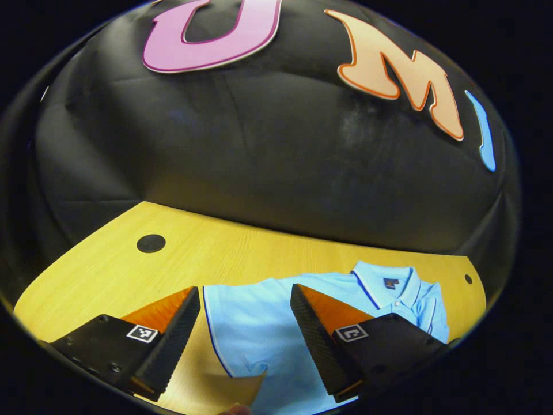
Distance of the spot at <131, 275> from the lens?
17.5cm
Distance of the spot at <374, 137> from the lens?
25.3cm
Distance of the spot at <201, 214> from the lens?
36.4cm
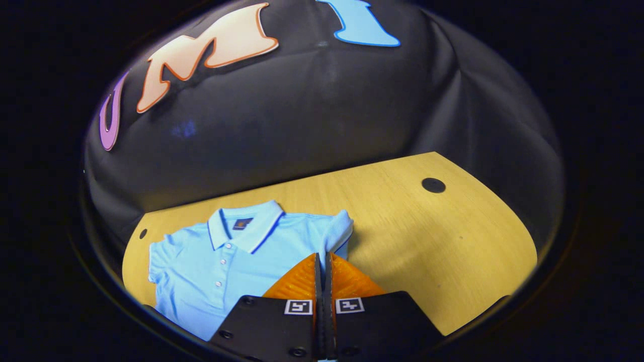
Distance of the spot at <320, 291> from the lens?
7.7cm
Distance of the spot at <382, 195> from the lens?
29.8cm
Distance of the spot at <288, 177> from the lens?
38.0cm
